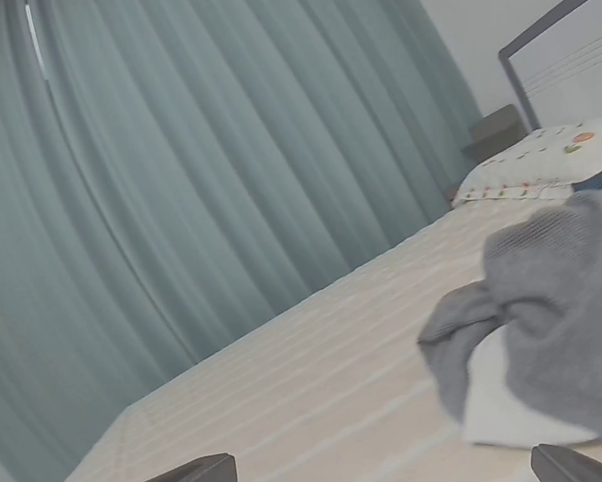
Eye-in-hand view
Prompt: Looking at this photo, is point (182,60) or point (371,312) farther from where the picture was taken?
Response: point (182,60)

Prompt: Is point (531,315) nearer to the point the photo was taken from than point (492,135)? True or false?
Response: True

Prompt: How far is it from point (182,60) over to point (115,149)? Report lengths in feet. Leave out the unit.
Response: 1.5

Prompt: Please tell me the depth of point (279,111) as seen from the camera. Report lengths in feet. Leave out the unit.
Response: 4.4

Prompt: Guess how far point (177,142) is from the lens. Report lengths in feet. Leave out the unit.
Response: 4.4

